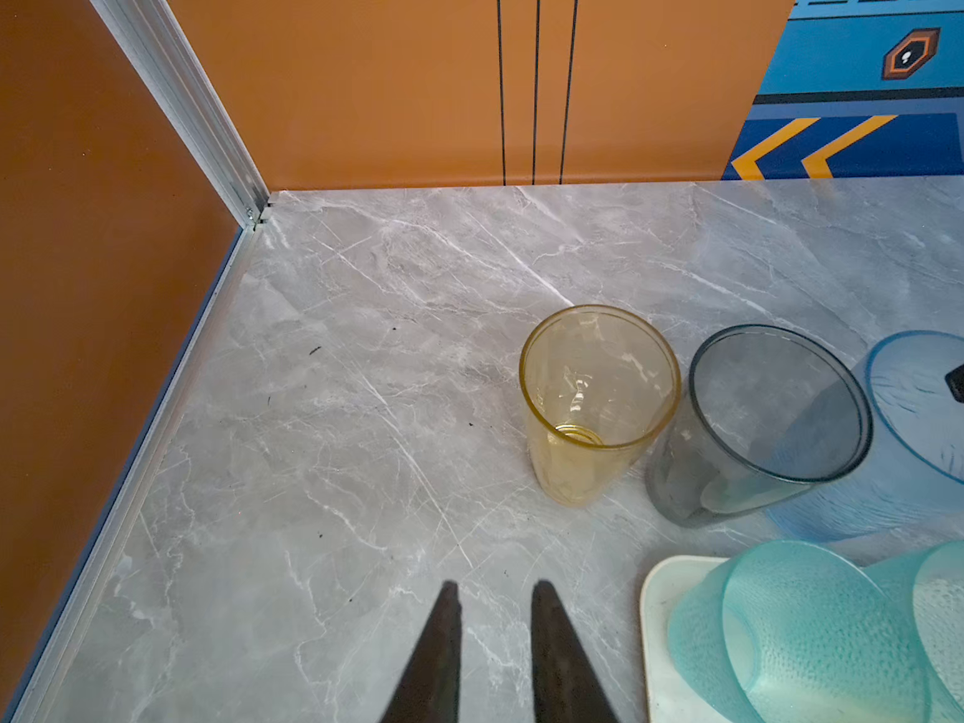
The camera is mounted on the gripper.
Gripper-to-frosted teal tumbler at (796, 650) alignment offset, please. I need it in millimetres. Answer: right 167 mm, down 147 mm
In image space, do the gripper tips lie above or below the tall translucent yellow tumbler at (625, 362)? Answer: below
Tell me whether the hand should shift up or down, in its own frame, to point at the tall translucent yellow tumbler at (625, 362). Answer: down
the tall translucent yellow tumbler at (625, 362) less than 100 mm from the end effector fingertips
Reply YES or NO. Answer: NO
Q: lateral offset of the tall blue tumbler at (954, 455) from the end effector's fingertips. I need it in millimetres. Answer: right 257 mm
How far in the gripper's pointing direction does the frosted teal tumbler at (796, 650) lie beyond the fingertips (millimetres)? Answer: ~78 mm
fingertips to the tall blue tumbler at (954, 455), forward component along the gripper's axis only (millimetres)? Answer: ~123 mm
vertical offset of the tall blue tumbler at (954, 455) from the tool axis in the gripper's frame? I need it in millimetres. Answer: down 58 mm
